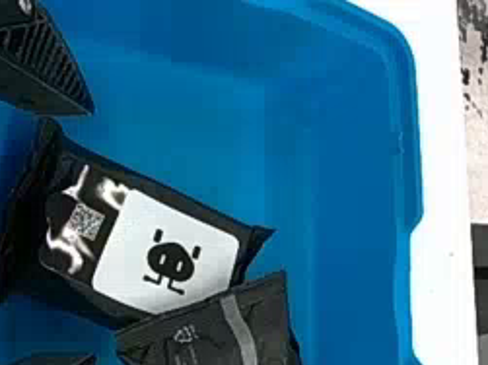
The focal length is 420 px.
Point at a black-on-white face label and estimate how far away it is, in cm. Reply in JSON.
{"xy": [168, 257], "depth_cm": 21.0}
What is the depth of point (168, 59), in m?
0.249
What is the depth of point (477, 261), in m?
1.702
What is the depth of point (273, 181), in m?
0.285
